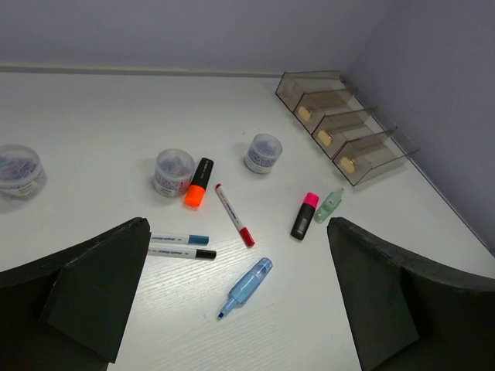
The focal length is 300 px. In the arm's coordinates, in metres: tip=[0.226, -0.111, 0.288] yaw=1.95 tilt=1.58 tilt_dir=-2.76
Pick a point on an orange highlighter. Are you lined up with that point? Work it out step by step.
Orange highlighter: at (197, 183)
Spot straight below the gripper: (166, 348)
Error right in the picture ≈ 0.007 m
Error up in the picture ≈ 0.245 m
Picture right, in the arm's axes = (cos(yaw), sin(yaw)) = (cos(1.95), sin(1.95)) = (-0.370, 0.929)
Picture up, in the arm's axes = (-sin(yaw), cos(yaw)) = (-0.929, -0.370)
Move = error right * picture right + error up * picture up = 0.007 * (-0.370, 0.929) + 0.245 * (-0.929, -0.370) = (-0.230, -0.084) m
New position = tip + move = (0.226, -0.111) + (-0.230, -0.084) = (-0.004, -0.195) m
Distance to move = sqrt((-0.230)^2 + (-0.084)^2) = 0.245 m
Lined up (within 0.02 m)? 0.245 >= 0.02, so no
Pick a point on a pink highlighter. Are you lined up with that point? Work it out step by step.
Pink highlighter: at (303, 216)
Spot straight below the gripper: (166, 348)
Error right in the picture ≈ 0.201 m
Error up in the picture ≈ 0.226 m
Picture right, in the arm's axes = (cos(yaw), sin(yaw)) = (cos(1.95), sin(1.95)) = (-0.370, 0.929)
Picture up, in the arm's axes = (-sin(yaw), cos(yaw)) = (-0.929, -0.370)
Move = error right * picture right + error up * picture up = 0.201 * (-0.370, 0.929) + 0.226 * (-0.929, -0.370) = (-0.284, 0.103) m
New position = tip + move = (0.226, -0.111) + (-0.284, 0.103) = (-0.058, -0.008) m
Distance to move = sqrt((-0.284)^2 + 0.103^2) = 0.302 m
Lined up (within 0.02 m)? 0.302 >= 0.02, so no
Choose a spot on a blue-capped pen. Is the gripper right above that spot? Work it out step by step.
Blue-capped pen: at (179, 239)
Spot straight below the gripper: (166, 348)
Error right in the picture ≈ -0.007 m (measured in the arm's xy plane; from this camera angle, the point appears right of the landing spot)
Error up in the picture ≈ 0.141 m
Picture right, in the arm's axes = (cos(yaw), sin(yaw)) = (cos(1.95), sin(1.95)) = (-0.370, 0.929)
Picture up, in the arm's axes = (-sin(yaw), cos(yaw)) = (-0.929, -0.370)
Move = error right * picture right + error up * picture up = -0.007 * (-0.370, 0.929) + 0.141 * (-0.929, -0.370) = (-0.128, -0.059) m
New position = tip + move = (0.226, -0.111) + (-0.128, -0.059) = (0.098, -0.170) m
Distance to move = sqrt((-0.128)^2 + (-0.059)^2) = 0.141 m
Lined up (within 0.02 m)? 0.141 >= 0.02, so no
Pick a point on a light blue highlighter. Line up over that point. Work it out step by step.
Light blue highlighter: at (246, 287)
Spot straight below the gripper: (166, 348)
Error right in the picture ≈ 0.095 m
Error up in the picture ≈ 0.083 m
Picture right, in the arm's axes = (cos(yaw), sin(yaw)) = (cos(1.95), sin(1.95)) = (-0.370, 0.929)
Picture up, in the arm's axes = (-sin(yaw), cos(yaw)) = (-0.929, -0.370)
Move = error right * picture right + error up * picture up = 0.095 * (-0.370, 0.929) + 0.083 * (-0.929, -0.370) = (-0.112, 0.058) m
New position = tip + move = (0.226, -0.111) + (-0.112, 0.058) = (0.114, -0.053) m
Distance to move = sqrt((-0.112)^2 + 0.058^2) = 0.126 m
Lined up before moving (within 0.02 m)? 0.126 >= 0.02, so no
